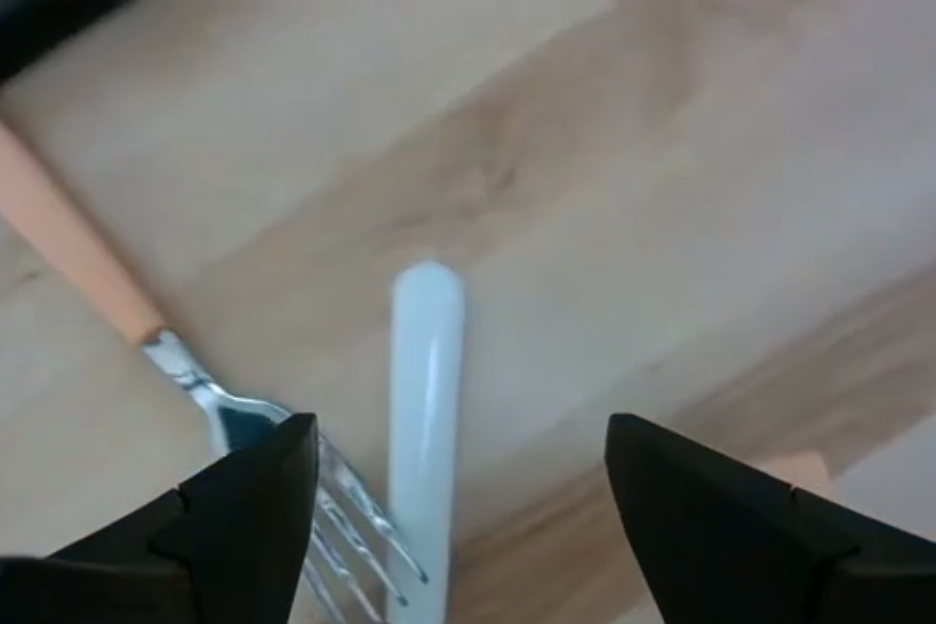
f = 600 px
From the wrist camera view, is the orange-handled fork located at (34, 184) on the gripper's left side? yes
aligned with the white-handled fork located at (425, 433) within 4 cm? yes
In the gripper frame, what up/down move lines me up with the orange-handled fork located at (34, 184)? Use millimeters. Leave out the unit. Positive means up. 38
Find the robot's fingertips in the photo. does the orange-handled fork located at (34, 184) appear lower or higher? higher
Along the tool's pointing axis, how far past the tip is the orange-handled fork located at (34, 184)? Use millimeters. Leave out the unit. 79
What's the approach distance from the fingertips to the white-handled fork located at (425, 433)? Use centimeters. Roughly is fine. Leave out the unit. 3
